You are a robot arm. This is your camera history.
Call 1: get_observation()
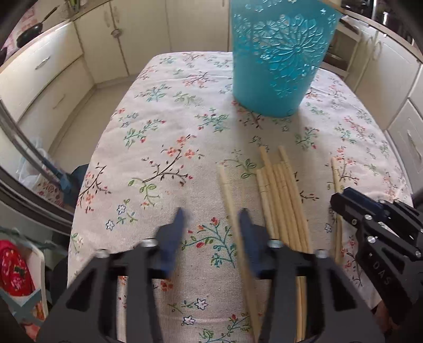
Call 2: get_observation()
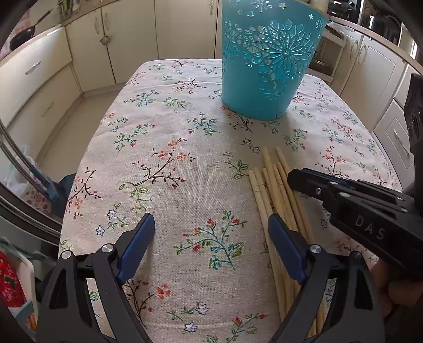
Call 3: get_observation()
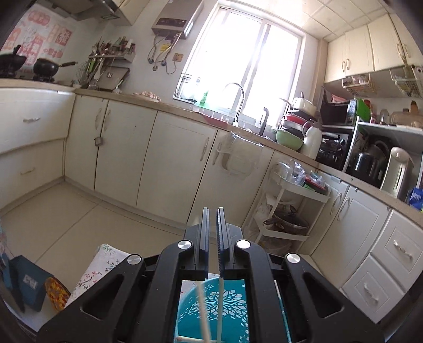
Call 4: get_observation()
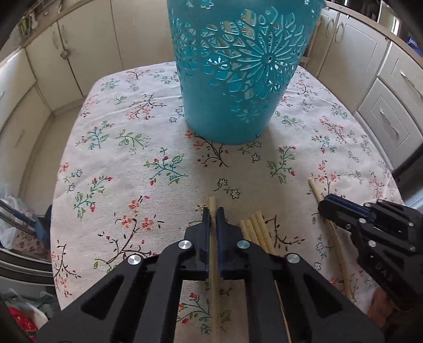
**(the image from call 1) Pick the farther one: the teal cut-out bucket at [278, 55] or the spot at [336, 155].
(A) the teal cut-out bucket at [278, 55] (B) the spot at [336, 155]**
B

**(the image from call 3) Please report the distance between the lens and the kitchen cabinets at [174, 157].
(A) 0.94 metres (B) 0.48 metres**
A

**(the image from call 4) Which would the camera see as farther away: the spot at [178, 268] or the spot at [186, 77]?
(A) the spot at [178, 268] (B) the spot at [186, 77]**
B

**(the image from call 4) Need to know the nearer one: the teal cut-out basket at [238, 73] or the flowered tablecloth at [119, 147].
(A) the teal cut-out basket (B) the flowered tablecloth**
A

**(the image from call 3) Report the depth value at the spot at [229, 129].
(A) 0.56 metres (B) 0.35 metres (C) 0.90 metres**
C

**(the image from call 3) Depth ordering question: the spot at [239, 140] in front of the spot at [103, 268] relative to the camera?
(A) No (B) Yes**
A

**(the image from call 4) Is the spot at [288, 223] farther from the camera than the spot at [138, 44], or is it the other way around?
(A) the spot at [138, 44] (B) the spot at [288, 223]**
A

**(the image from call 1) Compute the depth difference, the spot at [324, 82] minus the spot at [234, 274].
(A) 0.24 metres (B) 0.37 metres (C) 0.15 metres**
C

